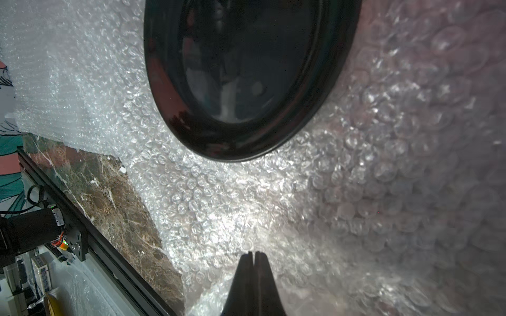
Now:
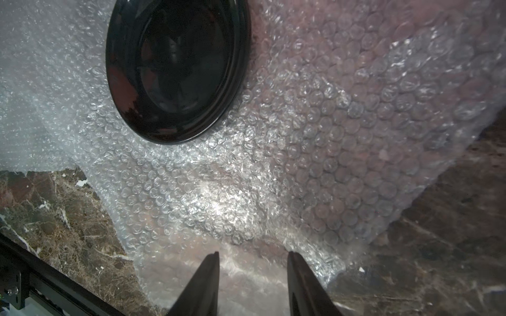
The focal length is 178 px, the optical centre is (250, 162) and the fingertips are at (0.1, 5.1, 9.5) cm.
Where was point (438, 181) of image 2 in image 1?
out of view
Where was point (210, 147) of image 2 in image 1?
[264, 168]
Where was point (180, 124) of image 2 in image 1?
[230, 141]
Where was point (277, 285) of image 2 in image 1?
out of view
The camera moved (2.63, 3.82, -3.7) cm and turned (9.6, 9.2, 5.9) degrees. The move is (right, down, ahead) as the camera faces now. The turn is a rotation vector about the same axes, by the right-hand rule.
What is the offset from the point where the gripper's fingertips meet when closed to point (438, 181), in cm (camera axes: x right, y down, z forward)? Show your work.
Same point in image 1: out of view, so can't triangulate
Depth by eye: about 11.2 cm
Right of the camera = (x - centre x) * depth / focal length = (438 - 250) * 11.2 / 178 = 11.8 cm
Down from the camera = (y - centre y) * depth / focal length = (181 - 162) * 11.2 / 178 = 1.2 cm
From the fingertips = (right, down, depth) - fingertips = (11.8, 1.2, 11.2) - (0.1, 5.1, 9.5) = (11.7, -3.9, 1.7) cm
Would the fingertips close on that exact spot? no
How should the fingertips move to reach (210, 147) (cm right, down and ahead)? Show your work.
Same point in image 1: (264, 168)
Lens distortion: small
With the camera's turn undone = (264, 168) rotated by (-9.6, -9.2, -5.9) degrees = (237, 198)
Disparity in y = 198 - 147 = 51 px
Pixels from centre = 198 - 162 = 36 px
Depth = (focal length * move down - pixels from centre * move ahead) / disparity = (178 * 3.82 - 36 * (-3.7)) / 51 = (679.96 - (-133.2)) / 51 = 813.16 / 51 = 15.9 cm
Right of the camera = (x - centre x) * depth / focal length = (210 - 250) * 15.9 / 178 = -3.6 cm
Down from the camera = (y - centre y) * depth / focal length = (147 - 162) * 15.9 / 178 = -1.3 cm
From the fingertips = (right, down, depth) - fingertips = (-3.6, -1.3, 15.9) - (0.1, 5.1, 9.5) = (-3.7, -6.4, 6.4) cm
Would the fingertips close on that exact spot? no
